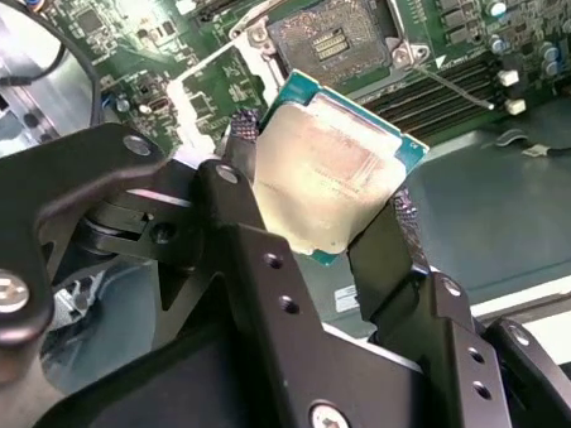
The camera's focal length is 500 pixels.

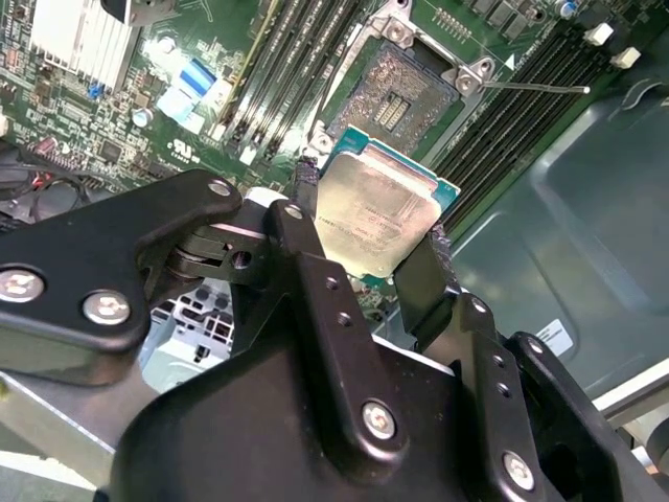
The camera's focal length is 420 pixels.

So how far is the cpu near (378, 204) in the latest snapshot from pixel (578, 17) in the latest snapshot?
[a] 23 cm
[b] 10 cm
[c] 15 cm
c

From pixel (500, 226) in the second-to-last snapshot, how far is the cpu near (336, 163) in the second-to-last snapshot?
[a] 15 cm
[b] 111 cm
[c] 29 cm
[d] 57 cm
a

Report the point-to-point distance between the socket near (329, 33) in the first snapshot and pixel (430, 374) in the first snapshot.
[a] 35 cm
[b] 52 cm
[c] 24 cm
c

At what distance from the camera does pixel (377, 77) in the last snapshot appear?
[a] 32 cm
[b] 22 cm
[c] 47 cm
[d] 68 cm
b

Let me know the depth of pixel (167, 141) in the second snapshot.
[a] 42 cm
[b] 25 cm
b

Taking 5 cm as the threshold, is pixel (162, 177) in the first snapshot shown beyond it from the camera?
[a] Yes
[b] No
a

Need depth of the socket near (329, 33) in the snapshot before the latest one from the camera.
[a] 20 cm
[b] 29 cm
b

